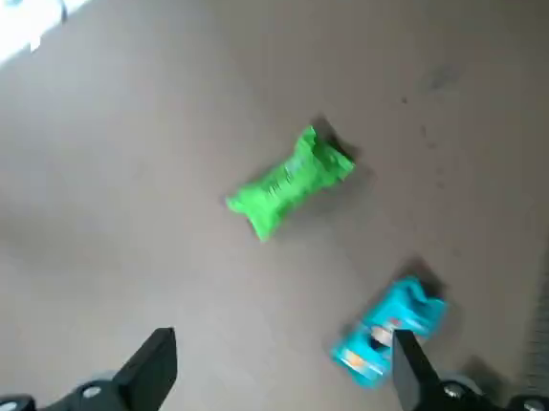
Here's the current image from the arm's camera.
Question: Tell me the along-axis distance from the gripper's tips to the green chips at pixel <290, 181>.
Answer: 0.203 m

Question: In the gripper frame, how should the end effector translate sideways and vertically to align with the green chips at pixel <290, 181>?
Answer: left by 0.008 m and up by 0.053 m

